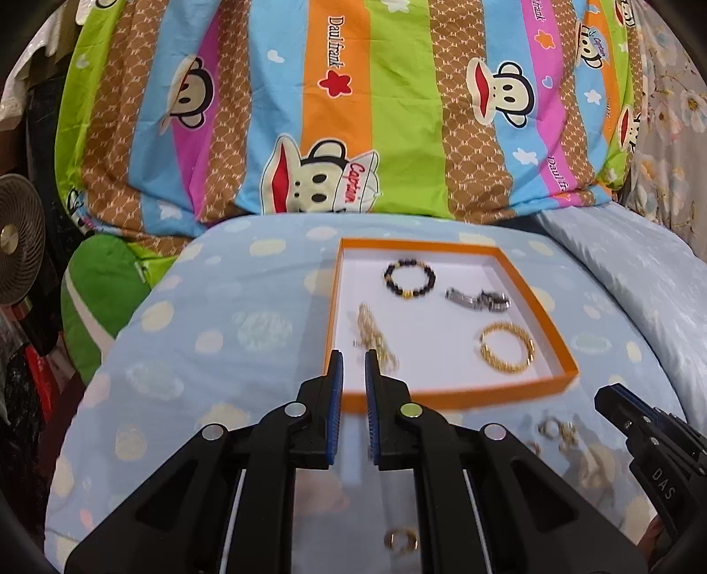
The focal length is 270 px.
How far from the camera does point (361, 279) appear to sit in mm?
302

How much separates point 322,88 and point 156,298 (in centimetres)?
45.3

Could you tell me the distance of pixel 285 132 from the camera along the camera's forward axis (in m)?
0.413

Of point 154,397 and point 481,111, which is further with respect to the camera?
point 481,111

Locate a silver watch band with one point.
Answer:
(477,300)

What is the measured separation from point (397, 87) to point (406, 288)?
43.5 cm

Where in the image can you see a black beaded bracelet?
(408, 279)

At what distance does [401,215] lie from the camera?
17.61 inches

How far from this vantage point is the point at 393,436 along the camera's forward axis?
2.77 inches

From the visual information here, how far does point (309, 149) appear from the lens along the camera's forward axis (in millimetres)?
431

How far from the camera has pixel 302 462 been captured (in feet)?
0.204

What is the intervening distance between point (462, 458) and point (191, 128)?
681 millimetres

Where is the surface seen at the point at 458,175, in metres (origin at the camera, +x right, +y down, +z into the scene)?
(0.206, -0.219, 0.474)

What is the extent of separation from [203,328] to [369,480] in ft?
0.656

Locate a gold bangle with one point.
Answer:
(507,346)

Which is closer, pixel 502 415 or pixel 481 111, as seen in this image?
pixel 502 415

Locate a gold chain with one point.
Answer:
(375, 337)

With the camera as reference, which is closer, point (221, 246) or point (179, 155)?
point (221, 246)

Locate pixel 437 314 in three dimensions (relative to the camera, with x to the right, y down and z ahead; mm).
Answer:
(83, 28, 260)

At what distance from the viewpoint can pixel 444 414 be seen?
0.170m

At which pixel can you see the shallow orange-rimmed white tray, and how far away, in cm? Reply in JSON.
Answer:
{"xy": [526, 286], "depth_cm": 25.3}

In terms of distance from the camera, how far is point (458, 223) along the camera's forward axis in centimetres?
43.6
